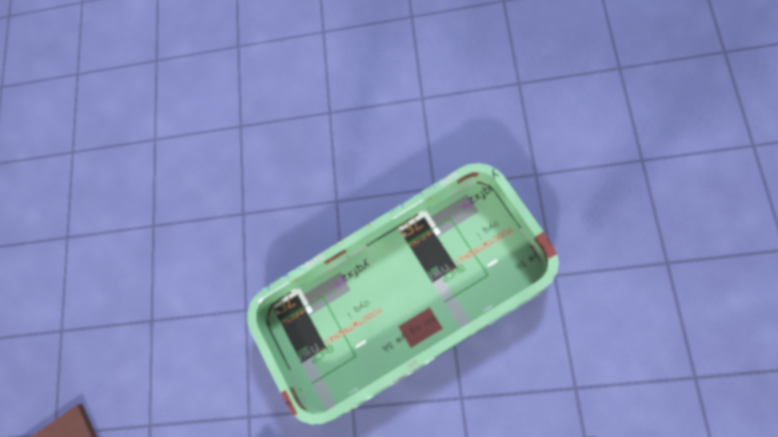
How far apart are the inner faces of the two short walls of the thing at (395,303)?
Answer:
4.3 inches
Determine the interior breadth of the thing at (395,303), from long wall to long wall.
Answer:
1.9 inches
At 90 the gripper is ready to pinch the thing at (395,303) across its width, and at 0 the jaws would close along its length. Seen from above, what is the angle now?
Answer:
29°
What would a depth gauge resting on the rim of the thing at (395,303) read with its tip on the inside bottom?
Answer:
0.6 inches
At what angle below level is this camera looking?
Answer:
74°
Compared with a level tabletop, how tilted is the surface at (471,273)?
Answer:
0°
